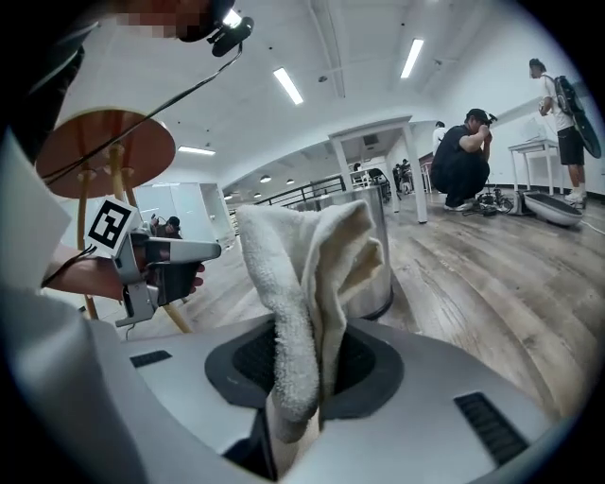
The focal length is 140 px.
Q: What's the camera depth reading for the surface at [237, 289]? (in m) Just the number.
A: 0.65
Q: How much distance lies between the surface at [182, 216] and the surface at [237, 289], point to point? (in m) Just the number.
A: 4.63
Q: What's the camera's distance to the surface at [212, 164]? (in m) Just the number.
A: 4.65
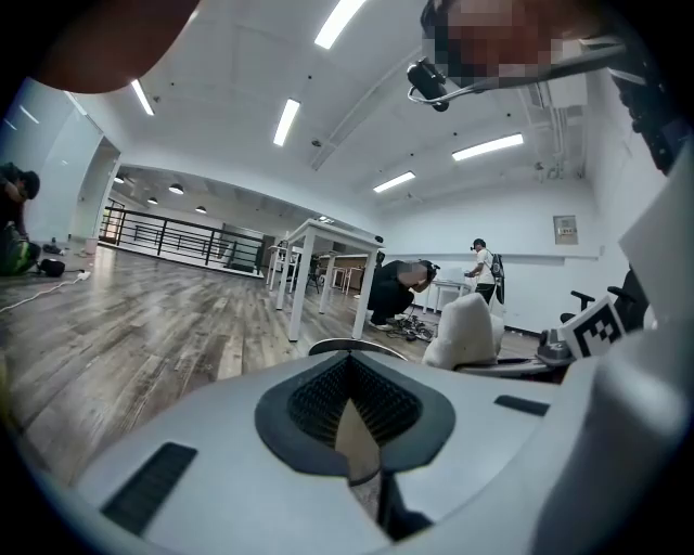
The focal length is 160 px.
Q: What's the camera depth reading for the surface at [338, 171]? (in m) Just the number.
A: 4.28
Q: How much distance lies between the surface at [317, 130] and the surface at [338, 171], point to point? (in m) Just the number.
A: 1.45
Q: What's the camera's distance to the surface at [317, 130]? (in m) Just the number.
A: 2.92
